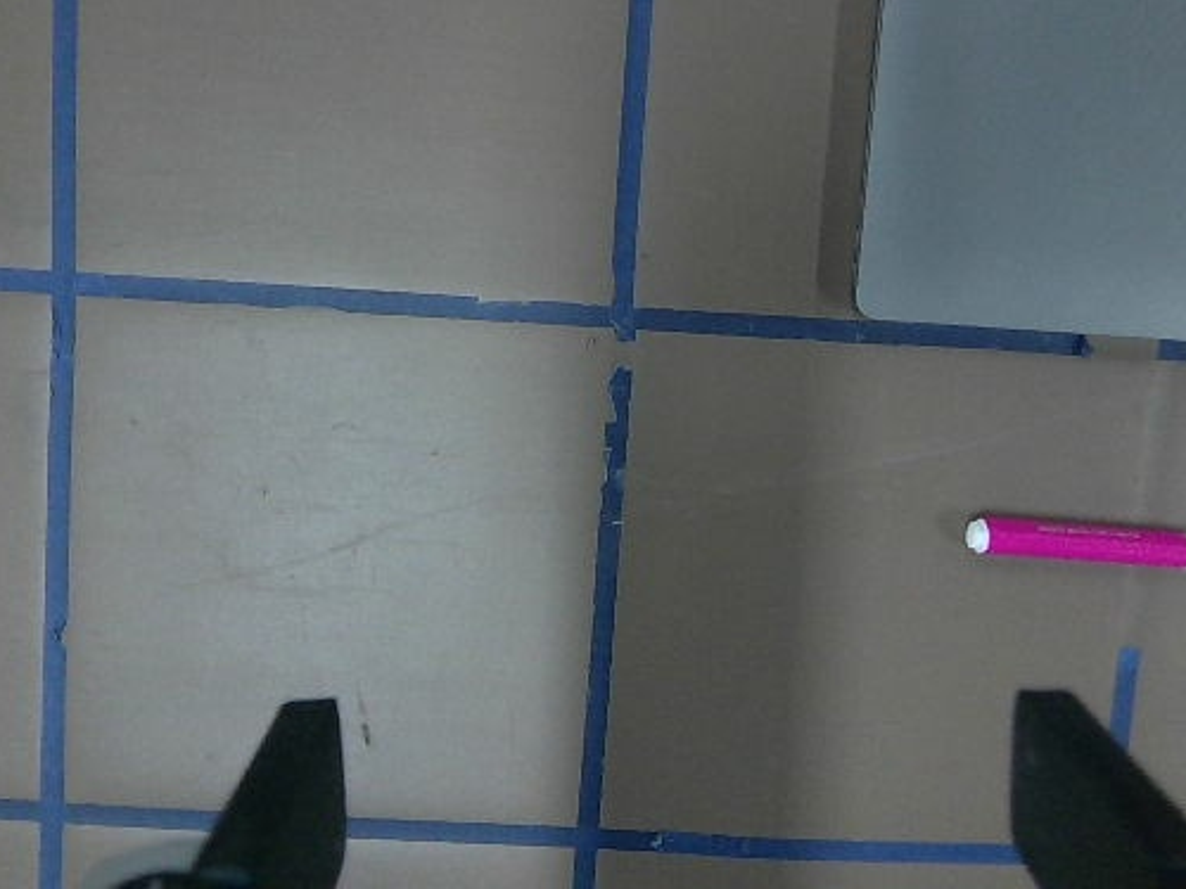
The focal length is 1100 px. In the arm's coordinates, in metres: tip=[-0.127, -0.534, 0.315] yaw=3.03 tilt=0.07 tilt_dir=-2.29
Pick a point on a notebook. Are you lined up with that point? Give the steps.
Notebook: at (1104, 119)
Going straight down, the gripper lands at: (591, 413)
Gap right in the image ≈ 0.219 m
Gap up in the image ≈ 0.122 m
Image right, in the arm's axes = (cos(yaw), sin(yaw)) = (cos(3.03), sin(3.03)) = (-0.994, 0.111)
Image up, in the arm's axes = (-sin(yaw), cos(yaw)) = (-0.111, -0.994)
Move = gap right · image right + gap up · image up = 0.219 · (-0.994, 0.111) + 0.122 · (-0.111, -0.994) = (-0.231, -0.097) m
Target = tip + move = (-0.127, -0.534) + (-0.231, -0.097) = (-0.358, -0.631) m
Length of the move = √((-0.231)² + (-0.097)²) = 0.251 m
Lined up (within 0.02 m)? 0.251 ≥ 0.02, so no
